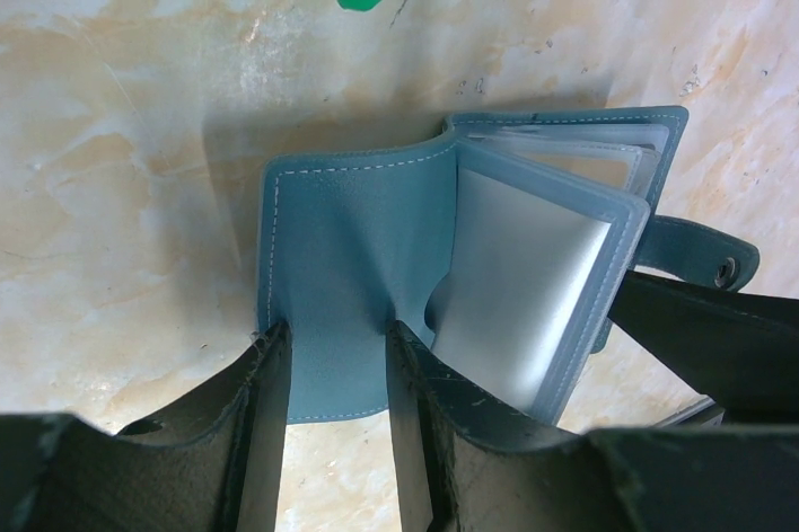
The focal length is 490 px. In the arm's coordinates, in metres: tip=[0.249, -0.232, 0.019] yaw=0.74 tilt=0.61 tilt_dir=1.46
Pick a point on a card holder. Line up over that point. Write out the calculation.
Card holder: pixel (456, 237)
Spot straight below the gripper: (333, 330)
Gap right in the picture: about 0.038 m
Gap up in the picture: about 0.026 m
Picture right, in the arm's axes = (cos(yaw), sin(yaw)) = (cos(0.74), sin(0.74)) = (0.738, 0.674)
Picture up, in the arm's axes = (-sin(yaw), cos(yaw)) = (-0.674, 0.738)
Move = gap right * picture right + gap up * picture up = 0.038 * (0.738, 0.674) + 0.026 * (-0.674, 0.738) = (0.011, 0.045) m
New position = tip + move = (0.249, -0.232) + (0.011, 0.045) = (0.260, -0.187) m
Length of the move = sqrt(0.011^2 + 0.045^2) = 0.046 m
Lined up before the move (within 0.02 m)? 0.046 >= 0.02, so no
